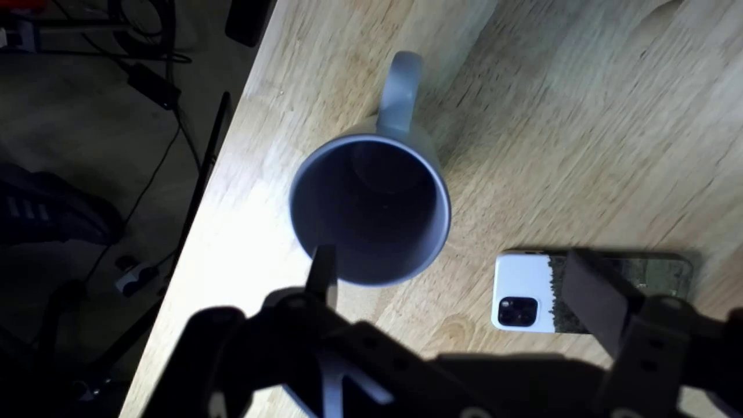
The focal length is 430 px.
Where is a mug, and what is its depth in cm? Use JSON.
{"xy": [370, 205], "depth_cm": 32.1}
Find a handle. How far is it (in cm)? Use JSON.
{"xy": [406, 68], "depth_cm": 21.6}
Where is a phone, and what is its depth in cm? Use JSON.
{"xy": [530, 308], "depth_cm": 36.0}
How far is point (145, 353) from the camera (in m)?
0.452
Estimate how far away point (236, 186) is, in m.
0.365
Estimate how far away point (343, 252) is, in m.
0.252
